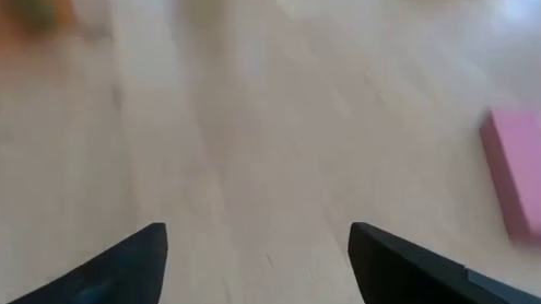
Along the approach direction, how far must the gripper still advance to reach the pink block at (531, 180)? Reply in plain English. In the gripper's forward direction, the gap from the tips to the pink block at (531, 180) measures 6.1 centimeters.
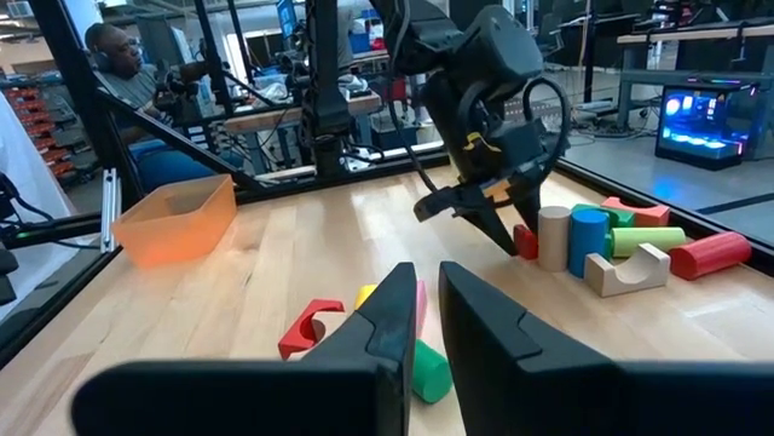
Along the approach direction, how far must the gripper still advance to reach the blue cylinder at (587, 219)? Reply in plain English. In the gripper's forward direction, the gap from the tips to the blue cylinder at (587, 219) measures 24.1 centimeters.
